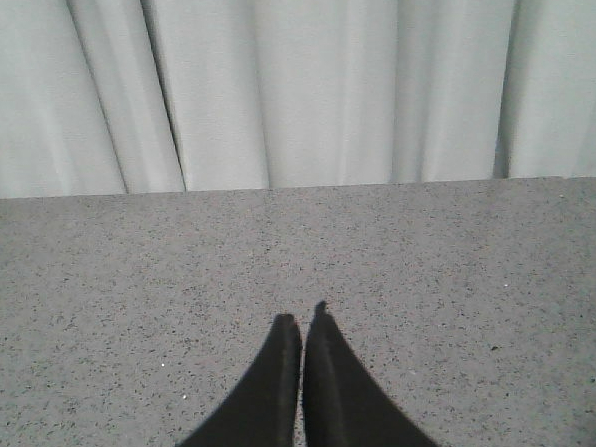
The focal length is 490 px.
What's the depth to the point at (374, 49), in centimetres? I'd say 52.2 centimetres.
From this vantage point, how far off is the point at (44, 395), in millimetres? About 383 millimetres from the camera.
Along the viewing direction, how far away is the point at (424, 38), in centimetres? I'd estimate 54.3 centimetres.
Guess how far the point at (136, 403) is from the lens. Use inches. It's roughly 14.8 inches from the lens.
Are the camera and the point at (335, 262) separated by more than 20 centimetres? yes
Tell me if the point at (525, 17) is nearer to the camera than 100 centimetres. yes
